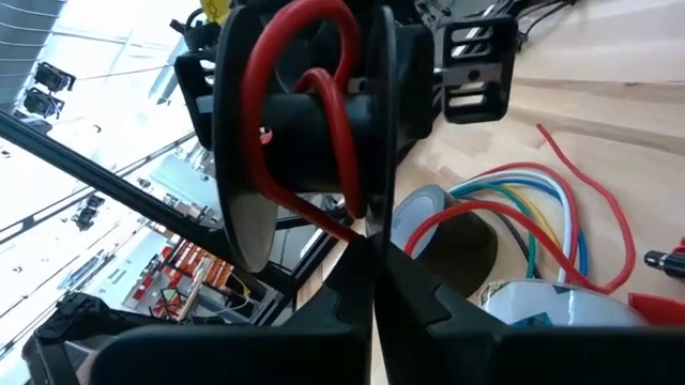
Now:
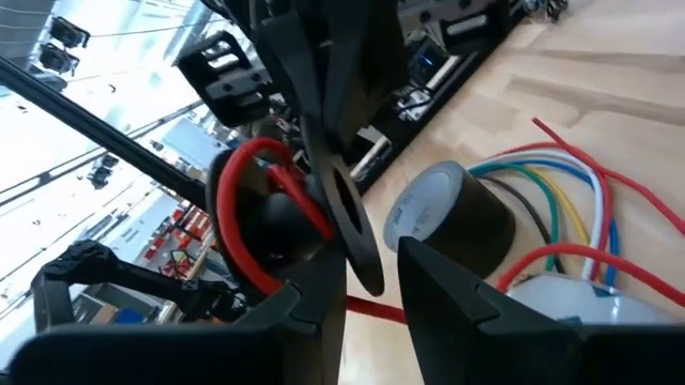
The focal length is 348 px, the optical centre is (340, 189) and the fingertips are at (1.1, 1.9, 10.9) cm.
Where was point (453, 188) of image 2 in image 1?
[436, 210]
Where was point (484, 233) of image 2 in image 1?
[468, 250]
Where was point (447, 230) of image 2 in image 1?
[435, 249]
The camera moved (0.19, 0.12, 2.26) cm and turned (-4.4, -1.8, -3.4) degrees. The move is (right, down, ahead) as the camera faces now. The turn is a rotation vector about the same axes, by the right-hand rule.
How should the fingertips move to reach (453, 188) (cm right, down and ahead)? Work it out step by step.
Same point in image 1: (436, 210)
Lens distortion: small
Corrected for the turn = (436, 210) rotated by (4.4, 1.8, 3.4) degrees = (447, 189)
Disparity in x = 447 - 453 = -6 px, too small to triangulate
Depth by eye ≈ 30.6 cm
Right of the camera = (x - centre x) × depth / focal length = (453 - 340) × 30.6 / 348 = 9.9 cm
Down from the camera = (y - centre y) × depth / focal length = (188 - 189) × 30.6 / 348 = -0.1 cm
From the fingertips = (right, down, depth) - fingertips = (9.9, -0.1, 30.6) - (1.1, 1.9, 10.9) = (8.8, -2.0, 19.7) cm
Between the fingers? no
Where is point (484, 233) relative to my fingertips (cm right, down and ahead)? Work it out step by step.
Same point in image 1: (468, 250)
Lens distortion: small
Corrected for the turn = (468, 250) rotated by (4.4, 1.8, 3.4) degrees = (476, 231)
Disparity in x = 476 - 484 = -8 px, too small to triangulate
Depth by eye ≈ 30.2 cm
Right of the camera = (x - centre x) × depth / focal length = (484 - 340) × 30.2 / 348 = 12.5 cm
Down from the camera = (y - centre y) × depth / focal length = (233 - 189) × 30.2 / 348 = 3.8 cm
From the fingertips = (right, down, depth) - fingertips = (12.5, 3.8, 30.2) - (1.1, 1.9, 10.9) = (11.4, 1.9, 19.3) cm
Between the fingers? no
